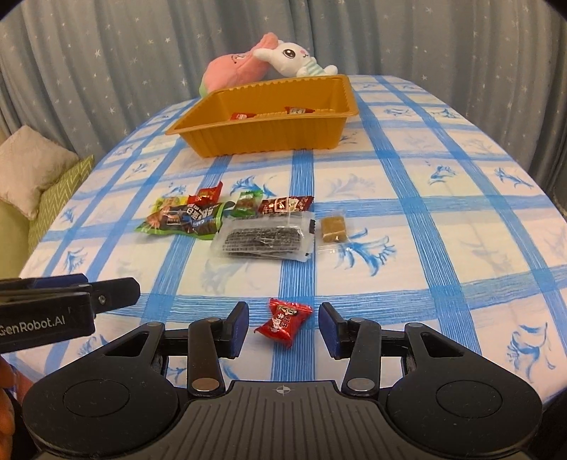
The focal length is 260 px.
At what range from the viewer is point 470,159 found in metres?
0.296

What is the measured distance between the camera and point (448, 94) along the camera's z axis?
703mm

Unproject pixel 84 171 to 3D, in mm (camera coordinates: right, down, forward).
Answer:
(-808, -299, 821)

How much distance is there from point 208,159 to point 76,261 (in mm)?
250

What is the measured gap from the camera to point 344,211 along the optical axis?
0.257 meters

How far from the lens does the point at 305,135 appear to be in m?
0.335

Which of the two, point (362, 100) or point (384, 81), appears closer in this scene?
point (362, 100)

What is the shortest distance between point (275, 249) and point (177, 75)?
0.874 metres

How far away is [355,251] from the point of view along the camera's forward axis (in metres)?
0.220

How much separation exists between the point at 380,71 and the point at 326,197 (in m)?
0.756

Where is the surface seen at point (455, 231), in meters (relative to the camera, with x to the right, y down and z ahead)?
(0.164, -0.013, 0.215)

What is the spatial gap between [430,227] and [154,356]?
0.243 m

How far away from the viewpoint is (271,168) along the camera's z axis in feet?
1.108

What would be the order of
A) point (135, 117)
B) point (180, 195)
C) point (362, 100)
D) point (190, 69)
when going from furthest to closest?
point (135, 117), point (190, 69), point (362, 100), point (180, 195)

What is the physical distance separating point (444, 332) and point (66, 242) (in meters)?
0.478

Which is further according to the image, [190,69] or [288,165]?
[190,69]

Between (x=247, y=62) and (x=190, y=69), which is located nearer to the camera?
(x=247, y=62)

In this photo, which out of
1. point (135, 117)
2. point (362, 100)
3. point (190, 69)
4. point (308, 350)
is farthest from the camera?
point (135, 117)

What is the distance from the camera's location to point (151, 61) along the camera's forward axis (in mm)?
689

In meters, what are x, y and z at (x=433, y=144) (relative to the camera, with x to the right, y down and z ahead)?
(0.228, -0.152, 0.334)

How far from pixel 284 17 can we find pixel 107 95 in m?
0.721

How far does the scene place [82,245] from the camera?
29.4 cm

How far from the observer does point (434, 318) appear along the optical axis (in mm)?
164
